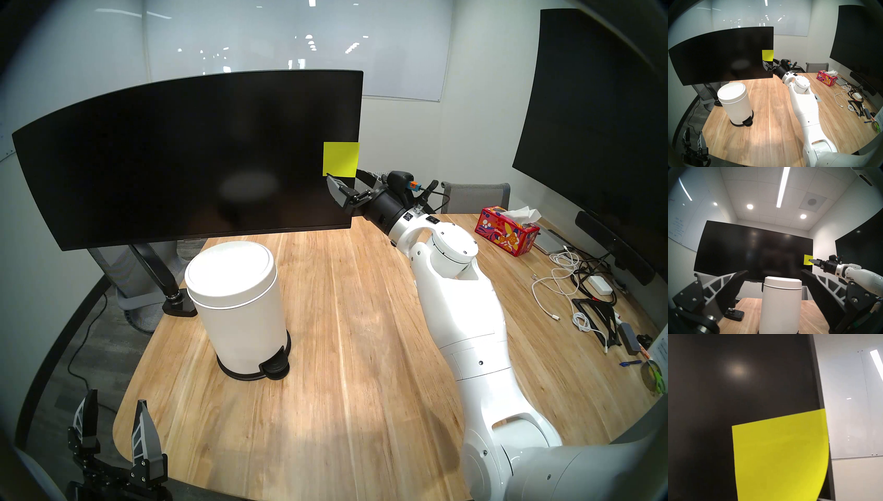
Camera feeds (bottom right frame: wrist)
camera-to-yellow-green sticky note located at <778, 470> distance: 5.5 inches
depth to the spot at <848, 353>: 102.2 inches
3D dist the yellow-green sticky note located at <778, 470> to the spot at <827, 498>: 1.4 inches
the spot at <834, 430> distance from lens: 99.4 inches
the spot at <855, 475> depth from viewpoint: 90.3 inches
